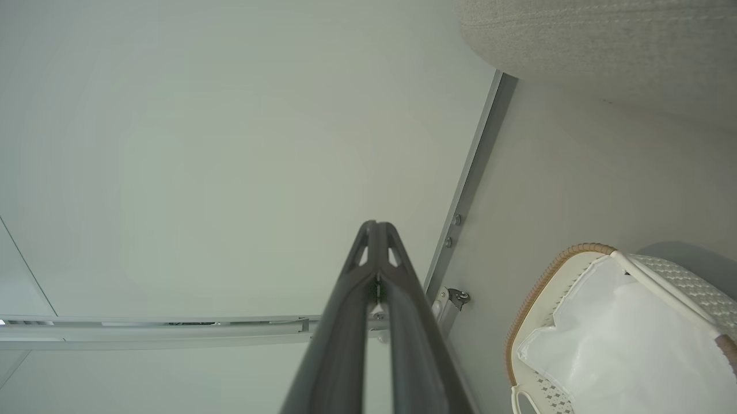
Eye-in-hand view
point (x=552, y=134) distance from lens (centimetres):
57.7
far object point (x=685, y=220) vs point (x=118, y=122):
point (x=118, y=122)
camera depth of point (x=668, y=203) (centimetres):
37.4
distance camera to point (x=179, y=162) (centimetres):
63.6
